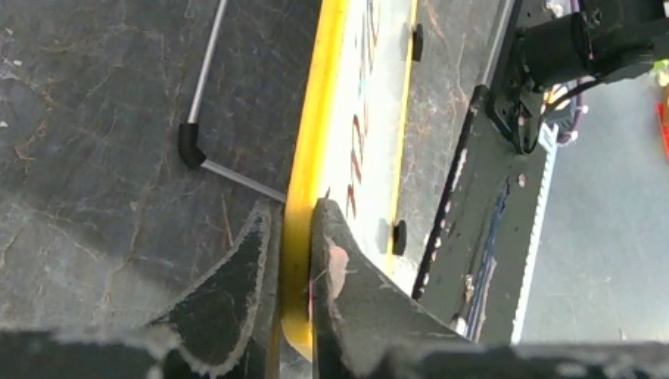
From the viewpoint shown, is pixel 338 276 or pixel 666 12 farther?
pixel 666 12

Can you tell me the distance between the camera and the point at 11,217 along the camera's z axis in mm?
281

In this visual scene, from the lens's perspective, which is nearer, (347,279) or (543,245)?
(347,279)

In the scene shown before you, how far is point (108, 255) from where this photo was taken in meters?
0.31

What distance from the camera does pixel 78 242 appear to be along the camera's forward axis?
0.30m

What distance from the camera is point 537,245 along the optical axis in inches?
23.66

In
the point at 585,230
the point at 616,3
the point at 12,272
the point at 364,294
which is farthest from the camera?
the point at 585,230

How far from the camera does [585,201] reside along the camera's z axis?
27.15 inches

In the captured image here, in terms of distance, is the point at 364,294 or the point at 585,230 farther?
the point at 585,230

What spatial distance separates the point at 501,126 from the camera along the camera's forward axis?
1.921 ft

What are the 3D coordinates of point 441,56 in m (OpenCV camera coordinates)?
(0.092, -0.115, 0.547)

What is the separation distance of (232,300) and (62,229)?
0.775 feet

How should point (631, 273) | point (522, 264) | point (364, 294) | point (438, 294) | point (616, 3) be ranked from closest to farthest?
point (364, 294) → point (438, 294) → point (616, 3) → point (522, 264) → point (631, 273)

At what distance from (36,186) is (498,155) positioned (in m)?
0.41

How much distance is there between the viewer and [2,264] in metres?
0.28

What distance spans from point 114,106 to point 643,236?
2.196 ft

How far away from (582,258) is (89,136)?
0.52 metres

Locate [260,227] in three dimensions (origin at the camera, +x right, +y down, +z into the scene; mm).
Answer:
(-15, 7, 125)

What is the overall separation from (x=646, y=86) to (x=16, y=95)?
836mm

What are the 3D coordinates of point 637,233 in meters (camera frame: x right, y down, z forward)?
(0.355, 0.051, 0.771)

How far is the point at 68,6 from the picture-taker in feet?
1.03

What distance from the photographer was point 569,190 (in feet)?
2.19

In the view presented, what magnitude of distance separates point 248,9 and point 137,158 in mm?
130
